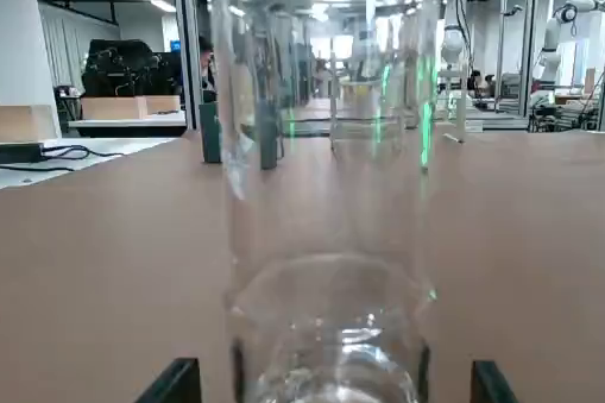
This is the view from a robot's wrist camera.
[request] In the wrist image, what vertical offset does the bottle seen at (333, 4) have from the end effector's pointing axis in cm?
[reply] Target offset 10.3 centimeters up.
